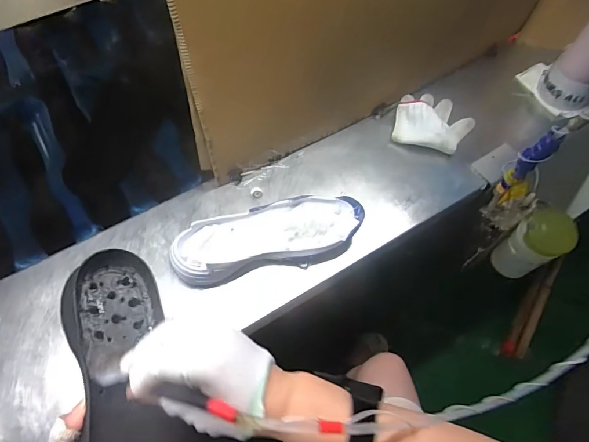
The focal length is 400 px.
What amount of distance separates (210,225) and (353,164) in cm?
26.9

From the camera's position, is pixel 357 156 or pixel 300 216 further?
pixel 357 156

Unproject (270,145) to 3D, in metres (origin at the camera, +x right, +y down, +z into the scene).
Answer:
(-0.043, -0.130, 0.685)

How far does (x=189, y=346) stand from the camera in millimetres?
305

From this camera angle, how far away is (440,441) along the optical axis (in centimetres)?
30.0

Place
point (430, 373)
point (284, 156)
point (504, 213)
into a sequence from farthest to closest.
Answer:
point (430, 373)
point (504, 213)
point (284, 156)

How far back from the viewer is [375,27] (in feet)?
2.201

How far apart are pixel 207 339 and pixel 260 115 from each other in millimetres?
476

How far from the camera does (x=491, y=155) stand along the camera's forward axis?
71.3cm

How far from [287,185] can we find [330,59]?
229mm

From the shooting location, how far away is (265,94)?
2.290 feet

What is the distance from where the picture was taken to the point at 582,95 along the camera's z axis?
751mm

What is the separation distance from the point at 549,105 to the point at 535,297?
3.122ft

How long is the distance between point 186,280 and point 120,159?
0.262 metres

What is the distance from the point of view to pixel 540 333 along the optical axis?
136.3 centimetres

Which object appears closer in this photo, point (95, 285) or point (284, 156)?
point (95, 285)

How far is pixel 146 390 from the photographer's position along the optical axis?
0.300 metres

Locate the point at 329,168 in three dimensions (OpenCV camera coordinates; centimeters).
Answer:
(5.7, -8.8, 66.9)

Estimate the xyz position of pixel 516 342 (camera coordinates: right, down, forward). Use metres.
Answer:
(0.725, 0.399, 1.359)

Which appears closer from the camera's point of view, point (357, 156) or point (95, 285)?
point (95, 285)

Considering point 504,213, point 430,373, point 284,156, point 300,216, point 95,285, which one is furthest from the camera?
point 430,373

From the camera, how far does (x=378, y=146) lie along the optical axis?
2.309ft

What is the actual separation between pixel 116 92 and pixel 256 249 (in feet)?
1.133
